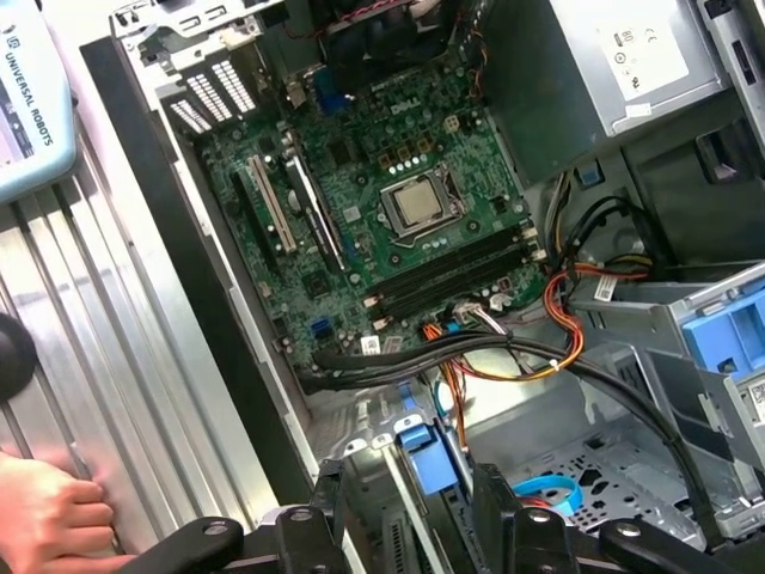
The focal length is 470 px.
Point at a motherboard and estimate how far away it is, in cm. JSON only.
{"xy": [375, 212], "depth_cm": 41.8}
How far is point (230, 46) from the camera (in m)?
0.303
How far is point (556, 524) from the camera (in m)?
0.107
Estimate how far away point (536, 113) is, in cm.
35.2
